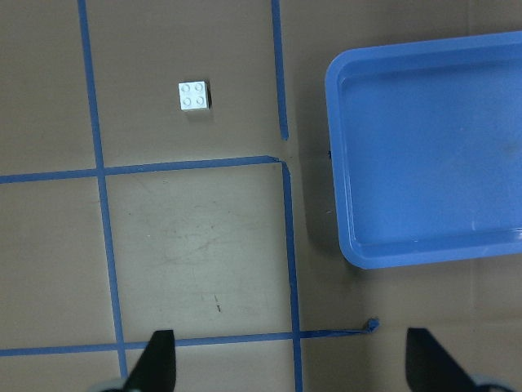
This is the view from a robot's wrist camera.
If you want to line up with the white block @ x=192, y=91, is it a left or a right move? Left
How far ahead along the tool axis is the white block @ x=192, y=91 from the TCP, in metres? About 0.323 m
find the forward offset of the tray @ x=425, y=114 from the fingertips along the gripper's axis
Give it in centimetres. About 33.3 cm
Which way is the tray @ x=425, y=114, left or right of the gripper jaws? Right
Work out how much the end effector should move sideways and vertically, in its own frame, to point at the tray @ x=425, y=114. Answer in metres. Right: 0.193 m, up: 0.128 m
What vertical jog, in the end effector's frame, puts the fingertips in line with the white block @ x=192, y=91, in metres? Up: 0.154 m
